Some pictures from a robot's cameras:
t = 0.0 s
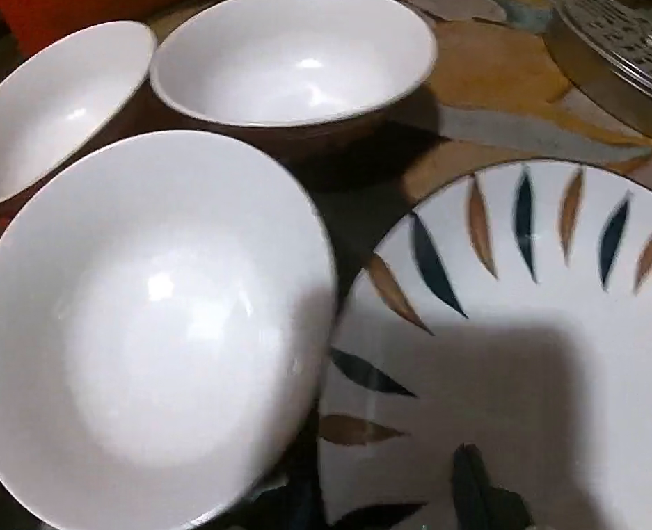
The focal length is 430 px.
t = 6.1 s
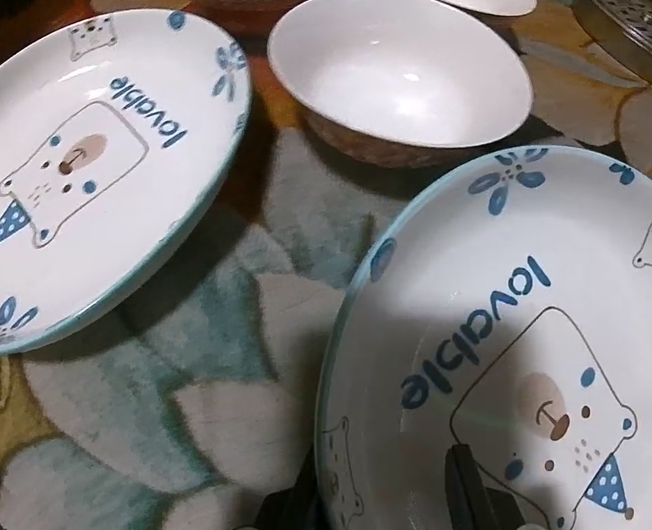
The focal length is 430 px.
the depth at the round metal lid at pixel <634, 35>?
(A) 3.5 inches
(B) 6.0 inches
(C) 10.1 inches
C

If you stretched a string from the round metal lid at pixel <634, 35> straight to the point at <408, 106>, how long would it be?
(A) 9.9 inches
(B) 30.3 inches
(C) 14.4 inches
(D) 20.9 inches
A

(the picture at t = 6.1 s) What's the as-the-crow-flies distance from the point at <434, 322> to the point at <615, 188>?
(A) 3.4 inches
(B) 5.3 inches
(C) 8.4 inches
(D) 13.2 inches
A

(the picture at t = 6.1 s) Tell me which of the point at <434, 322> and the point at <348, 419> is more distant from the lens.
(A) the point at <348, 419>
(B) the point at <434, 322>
B

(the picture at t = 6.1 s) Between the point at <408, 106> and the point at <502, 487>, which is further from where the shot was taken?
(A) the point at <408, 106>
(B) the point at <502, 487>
A

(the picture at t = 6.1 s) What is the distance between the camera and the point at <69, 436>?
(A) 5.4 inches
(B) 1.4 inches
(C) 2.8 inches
A

